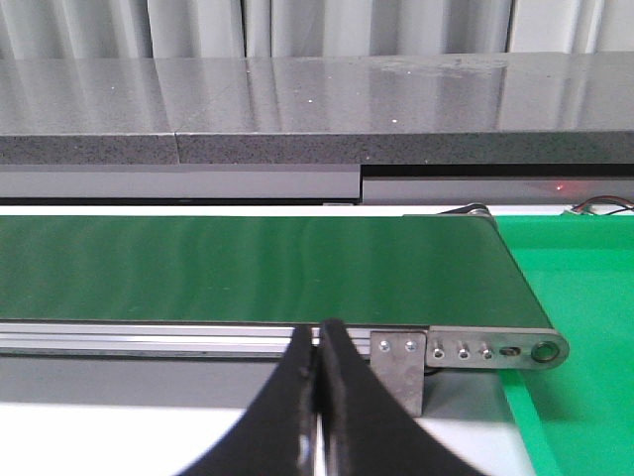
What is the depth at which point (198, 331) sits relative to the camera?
304 mm

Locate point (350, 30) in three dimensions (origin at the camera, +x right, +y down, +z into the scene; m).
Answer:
(0.082, -0.442, 1.105)

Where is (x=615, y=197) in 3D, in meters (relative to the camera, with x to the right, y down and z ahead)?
(0.360, -0.034, 0.587)

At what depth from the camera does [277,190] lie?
2.023 feet

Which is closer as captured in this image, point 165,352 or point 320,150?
point 165,352

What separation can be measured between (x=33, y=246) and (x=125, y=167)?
228mm

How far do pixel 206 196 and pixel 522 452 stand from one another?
0.456 metres

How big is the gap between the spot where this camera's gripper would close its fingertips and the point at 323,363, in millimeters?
25

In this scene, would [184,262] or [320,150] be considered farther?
[320,150]

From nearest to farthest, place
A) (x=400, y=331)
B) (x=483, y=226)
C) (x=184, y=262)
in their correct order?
(x=400, y=331), (x=184, y=262), (x=483, y=226)

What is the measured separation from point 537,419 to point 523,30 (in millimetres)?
1017

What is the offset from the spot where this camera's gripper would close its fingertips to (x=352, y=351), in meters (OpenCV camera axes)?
(0.005, -0.007, -0.020)

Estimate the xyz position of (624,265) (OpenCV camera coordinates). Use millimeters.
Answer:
(297, 37, 470)

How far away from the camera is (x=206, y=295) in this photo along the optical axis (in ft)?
1.079

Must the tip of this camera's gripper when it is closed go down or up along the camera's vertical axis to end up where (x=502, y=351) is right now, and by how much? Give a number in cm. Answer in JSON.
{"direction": "down", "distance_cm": 4.2}

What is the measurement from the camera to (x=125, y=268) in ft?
1.190

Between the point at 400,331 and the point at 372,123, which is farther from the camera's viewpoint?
the point at 372,123

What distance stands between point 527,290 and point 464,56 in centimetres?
86.1

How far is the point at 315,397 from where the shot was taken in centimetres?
8.4

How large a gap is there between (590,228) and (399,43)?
2.578ft

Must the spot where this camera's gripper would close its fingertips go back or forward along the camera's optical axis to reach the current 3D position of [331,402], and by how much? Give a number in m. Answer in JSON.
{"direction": "back", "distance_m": 0.034}

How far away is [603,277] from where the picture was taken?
45.2cm

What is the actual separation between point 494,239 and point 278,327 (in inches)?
7.54

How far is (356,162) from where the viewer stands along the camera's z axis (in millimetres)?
579

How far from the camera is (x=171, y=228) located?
418 mm

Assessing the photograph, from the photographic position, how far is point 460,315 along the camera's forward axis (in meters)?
0.300

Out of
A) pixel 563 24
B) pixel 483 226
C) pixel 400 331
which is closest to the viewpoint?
pixel 400 331
